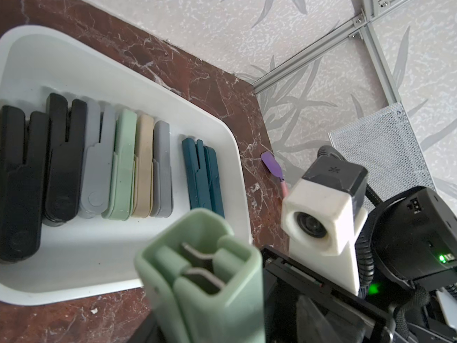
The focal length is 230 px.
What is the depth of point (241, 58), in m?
0.703
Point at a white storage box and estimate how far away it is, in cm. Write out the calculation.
Pixel: (80, 264)
Endpoints: (95, 294), (130, 70)
Span in the image = √((130 - 95)² + (294 - 70)²) = 227 px
Real span ≈ 24.9 cm
Distance from the camera = focal length · real span / span in the image = 230 · 24.9 / 227 = 25.2 cm
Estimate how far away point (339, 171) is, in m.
0.130
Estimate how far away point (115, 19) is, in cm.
41.0
